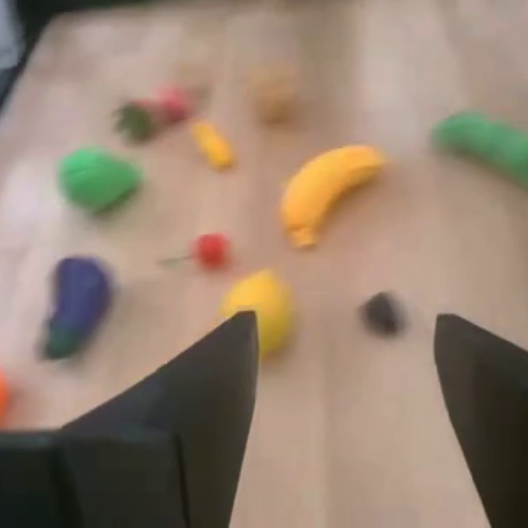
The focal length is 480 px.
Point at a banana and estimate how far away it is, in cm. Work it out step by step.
Position in the image: (342, 169)
Opposite edges: (287, 229), (361, 145)
Span in pixels = √((361 − 287)² + (229 − 145)²) = 112 px
True span ≈ 8.8 cm
Depth = focal length × true span ÷ span in pixels = 480 × 8.8 ÷ 112 = 37.7 cm
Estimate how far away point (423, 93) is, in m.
0.44
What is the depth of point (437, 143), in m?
0.40
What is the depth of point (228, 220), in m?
0.38
